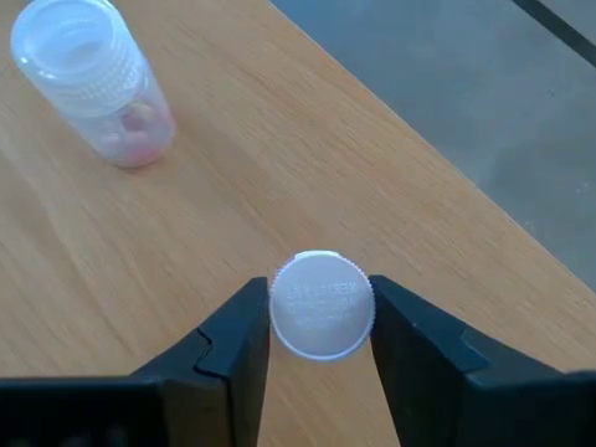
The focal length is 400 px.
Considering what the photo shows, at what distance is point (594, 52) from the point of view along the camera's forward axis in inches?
55.79

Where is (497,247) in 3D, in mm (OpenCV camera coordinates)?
(82, 10, 167)

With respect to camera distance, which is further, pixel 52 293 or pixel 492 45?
pixel 492 45

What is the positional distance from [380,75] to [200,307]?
1.314 meters

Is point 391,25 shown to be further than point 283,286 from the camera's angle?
Yes

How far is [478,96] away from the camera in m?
1.335

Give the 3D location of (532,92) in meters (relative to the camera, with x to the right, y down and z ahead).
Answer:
(0.780, -0.438, 1.356)

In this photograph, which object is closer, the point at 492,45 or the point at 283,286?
the point at 283,286

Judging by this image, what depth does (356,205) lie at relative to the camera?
166 millimetres

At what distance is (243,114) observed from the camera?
6.75 inches

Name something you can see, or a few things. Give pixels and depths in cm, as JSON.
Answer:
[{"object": "bottle", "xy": [97, 87], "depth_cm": 12.1}]

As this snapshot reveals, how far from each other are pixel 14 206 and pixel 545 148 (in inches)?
58.65

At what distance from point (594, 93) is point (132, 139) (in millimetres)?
1673

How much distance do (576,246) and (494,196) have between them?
286 millimetres

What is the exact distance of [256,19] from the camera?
0.601 feet

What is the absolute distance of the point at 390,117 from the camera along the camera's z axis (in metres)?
0.177

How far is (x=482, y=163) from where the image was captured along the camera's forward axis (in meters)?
1.278

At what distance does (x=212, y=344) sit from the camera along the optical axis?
0.067 meters
